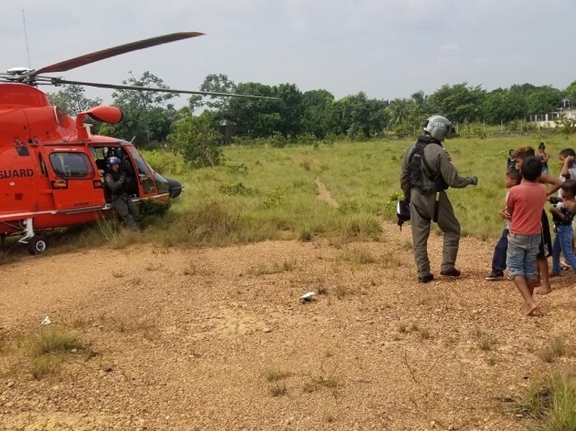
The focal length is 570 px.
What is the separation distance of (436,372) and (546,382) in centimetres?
83

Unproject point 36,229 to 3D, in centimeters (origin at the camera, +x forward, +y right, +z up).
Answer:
(949, -421, -23)

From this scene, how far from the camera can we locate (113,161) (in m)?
10.7

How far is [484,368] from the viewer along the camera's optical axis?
4723 mm

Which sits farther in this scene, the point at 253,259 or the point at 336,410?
the point at 253,259

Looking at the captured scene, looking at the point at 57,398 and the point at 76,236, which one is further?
the point at 76,236

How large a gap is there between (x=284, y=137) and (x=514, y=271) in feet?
168

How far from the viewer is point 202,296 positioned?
22.7 feet

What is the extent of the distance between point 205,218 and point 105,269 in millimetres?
2657

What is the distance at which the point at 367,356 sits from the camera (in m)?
5.04

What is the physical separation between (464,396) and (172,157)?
25.2 metres

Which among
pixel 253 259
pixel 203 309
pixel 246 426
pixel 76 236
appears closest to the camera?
pixel 246 426

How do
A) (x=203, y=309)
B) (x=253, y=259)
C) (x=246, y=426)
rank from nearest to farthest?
(x=246, y=426), (x=203, y=309), (x=253, y=259)

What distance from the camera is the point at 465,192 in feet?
51.8

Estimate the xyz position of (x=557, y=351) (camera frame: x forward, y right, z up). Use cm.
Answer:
(490, 231, -117)

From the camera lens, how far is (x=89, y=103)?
37626mm

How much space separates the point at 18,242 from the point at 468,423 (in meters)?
8.21

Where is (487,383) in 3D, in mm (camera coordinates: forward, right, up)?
(4430, 1552, -1308)

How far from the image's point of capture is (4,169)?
891 cm

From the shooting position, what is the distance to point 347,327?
575cm

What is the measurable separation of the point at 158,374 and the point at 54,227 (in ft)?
19.5

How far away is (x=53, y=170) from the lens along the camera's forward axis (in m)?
9.54

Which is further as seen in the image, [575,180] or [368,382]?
[575,180]
